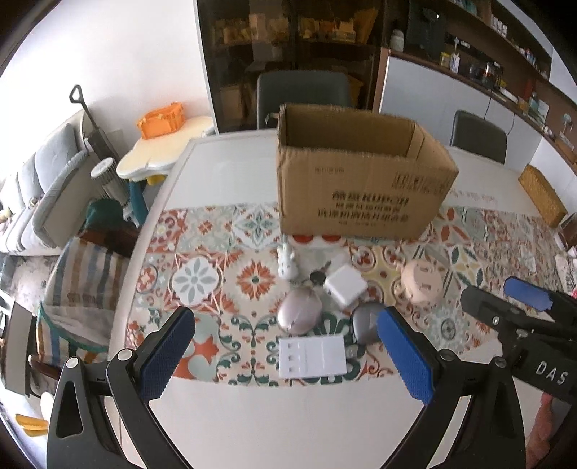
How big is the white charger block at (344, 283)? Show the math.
Physical size ≈ 4.3 cm
Endpoints: (334, 272), (357, 298)
Apparent size = √((357 - 334)² + (298 - 272)²) = 35 px
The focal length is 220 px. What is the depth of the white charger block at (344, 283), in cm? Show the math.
Distance from the camera = focal length · physical size / apparent size = 220 · 4.3 / 35 = 27.0 cm
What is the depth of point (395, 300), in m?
0.272
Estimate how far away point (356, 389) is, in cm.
21.1
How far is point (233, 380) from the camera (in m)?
0.222
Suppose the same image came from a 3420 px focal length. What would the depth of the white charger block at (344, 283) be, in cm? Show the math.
Distance from the camera = focal length · physical size / apparent size = 3420 · 4.3 / 35 = 420.2 cm
